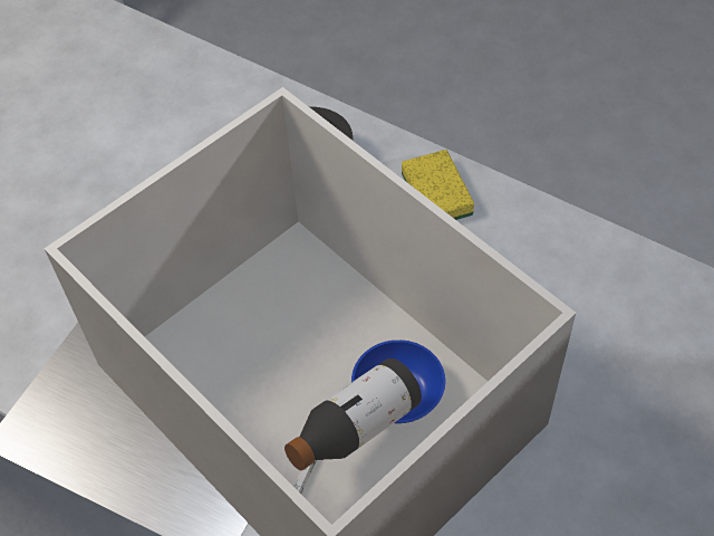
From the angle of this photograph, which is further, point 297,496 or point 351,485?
point 351,485

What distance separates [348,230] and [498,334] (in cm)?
22.6

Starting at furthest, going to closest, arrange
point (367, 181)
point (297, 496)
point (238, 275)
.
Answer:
1. point (238, 275)
2. point (367, 181)
3. point (297, 496)

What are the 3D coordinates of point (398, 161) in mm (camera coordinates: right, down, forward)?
(53, -136, 1341)

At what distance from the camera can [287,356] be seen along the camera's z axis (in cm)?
117.6

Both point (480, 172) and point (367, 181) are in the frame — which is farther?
point (480, 172)

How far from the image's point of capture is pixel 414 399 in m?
1.068

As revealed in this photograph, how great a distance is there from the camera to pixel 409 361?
115.4 cm

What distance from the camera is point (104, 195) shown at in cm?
132.4

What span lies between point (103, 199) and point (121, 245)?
273 millimetres

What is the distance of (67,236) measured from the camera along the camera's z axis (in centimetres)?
100.9

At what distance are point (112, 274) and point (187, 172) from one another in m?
0.131

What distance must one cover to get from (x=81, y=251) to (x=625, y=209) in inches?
51.51

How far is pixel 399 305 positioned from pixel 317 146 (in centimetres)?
21.3

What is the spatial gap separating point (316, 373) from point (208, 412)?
279mm

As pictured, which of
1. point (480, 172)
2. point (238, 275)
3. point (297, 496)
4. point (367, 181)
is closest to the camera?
point (297, 496)

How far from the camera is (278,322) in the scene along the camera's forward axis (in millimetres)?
1202

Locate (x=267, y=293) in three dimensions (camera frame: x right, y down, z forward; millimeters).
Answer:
(-104, 29, 1226)

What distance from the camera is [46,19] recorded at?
151.6 centimetres

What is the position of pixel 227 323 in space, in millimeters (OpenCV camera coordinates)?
(-148, 63, 1204)

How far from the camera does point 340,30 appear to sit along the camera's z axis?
2384 millimetres

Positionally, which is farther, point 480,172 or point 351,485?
point 480,172

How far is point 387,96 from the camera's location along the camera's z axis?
2260 millimetres
